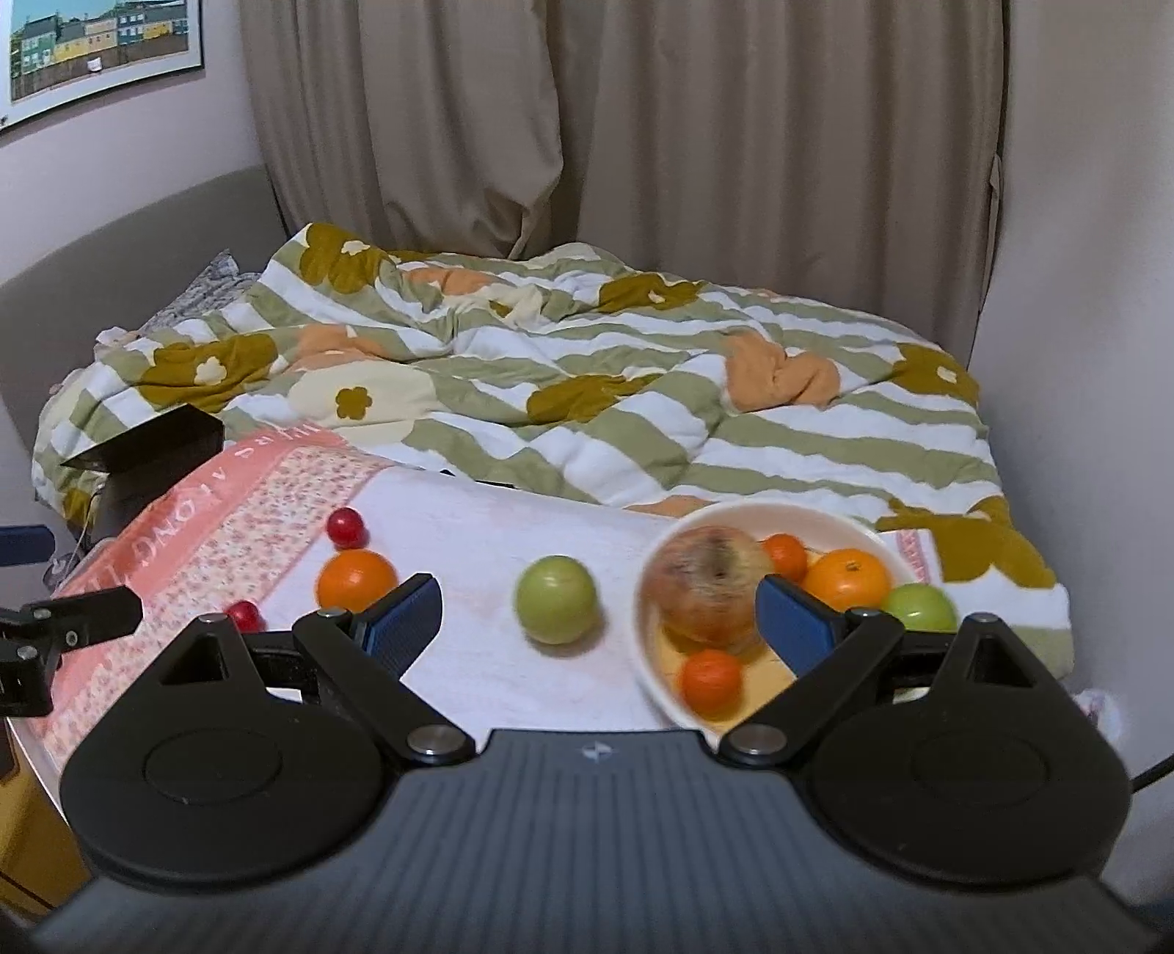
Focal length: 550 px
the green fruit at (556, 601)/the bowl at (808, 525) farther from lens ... bowl
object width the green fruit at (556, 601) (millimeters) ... 51
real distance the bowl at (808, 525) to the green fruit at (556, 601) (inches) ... 7.5
